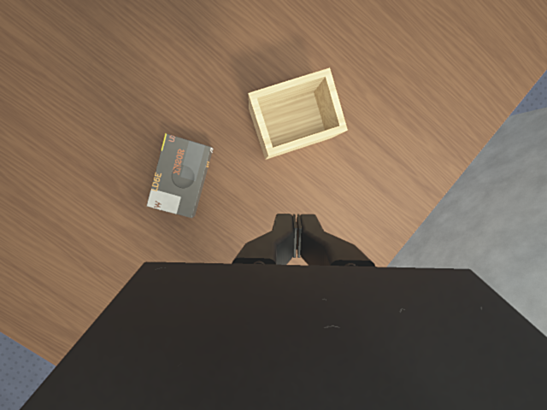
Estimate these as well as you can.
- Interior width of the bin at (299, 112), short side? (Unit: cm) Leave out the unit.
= 5.2
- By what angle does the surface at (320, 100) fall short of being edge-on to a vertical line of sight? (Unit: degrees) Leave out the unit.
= 1
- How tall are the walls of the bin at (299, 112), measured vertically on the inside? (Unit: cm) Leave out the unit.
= 5.3
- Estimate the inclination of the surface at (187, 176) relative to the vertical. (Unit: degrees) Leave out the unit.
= 90
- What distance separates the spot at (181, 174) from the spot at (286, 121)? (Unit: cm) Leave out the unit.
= 14.0
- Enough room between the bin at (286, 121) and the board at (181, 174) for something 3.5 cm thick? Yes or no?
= yes
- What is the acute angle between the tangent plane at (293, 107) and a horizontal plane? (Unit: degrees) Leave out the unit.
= 0
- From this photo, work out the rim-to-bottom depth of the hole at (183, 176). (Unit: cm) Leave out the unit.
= 0.5
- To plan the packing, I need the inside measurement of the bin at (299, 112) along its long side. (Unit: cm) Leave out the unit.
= 7.4
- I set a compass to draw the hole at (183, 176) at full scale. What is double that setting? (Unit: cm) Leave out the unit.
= 2.6
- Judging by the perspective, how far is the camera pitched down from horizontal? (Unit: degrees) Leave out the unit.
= 83
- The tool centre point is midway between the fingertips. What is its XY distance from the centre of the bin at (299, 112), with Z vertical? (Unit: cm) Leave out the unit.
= 9.9
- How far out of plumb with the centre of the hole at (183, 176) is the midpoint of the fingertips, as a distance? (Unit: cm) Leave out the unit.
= 10.7
